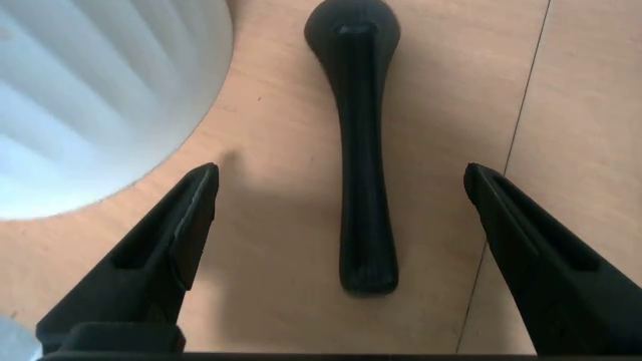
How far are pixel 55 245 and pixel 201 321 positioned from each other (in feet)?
0.231

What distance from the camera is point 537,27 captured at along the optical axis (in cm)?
17.6

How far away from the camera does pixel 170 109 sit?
0.476 ft

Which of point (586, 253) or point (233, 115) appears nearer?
point (586, 253)

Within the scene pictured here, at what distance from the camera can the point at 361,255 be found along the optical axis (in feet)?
0.394

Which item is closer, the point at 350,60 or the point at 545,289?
the point at 545,289

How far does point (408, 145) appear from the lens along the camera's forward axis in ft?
0.491

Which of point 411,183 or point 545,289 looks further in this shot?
point 411,183

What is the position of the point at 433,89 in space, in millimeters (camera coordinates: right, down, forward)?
(57, -45, 163)

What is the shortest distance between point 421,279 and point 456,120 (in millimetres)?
77

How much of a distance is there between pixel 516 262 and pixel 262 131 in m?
0.114

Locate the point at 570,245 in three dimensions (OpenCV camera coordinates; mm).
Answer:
(64, 17, 83)

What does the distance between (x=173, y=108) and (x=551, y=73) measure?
18.4cm

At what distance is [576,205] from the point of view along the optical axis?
0.448 ft

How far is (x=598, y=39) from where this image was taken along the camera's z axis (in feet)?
0.563

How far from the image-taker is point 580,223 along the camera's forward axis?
133 millimetres

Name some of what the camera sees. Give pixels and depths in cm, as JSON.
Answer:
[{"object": "black utensil handle", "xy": [360, 150], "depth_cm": 13.3}]

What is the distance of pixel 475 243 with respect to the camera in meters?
0.130
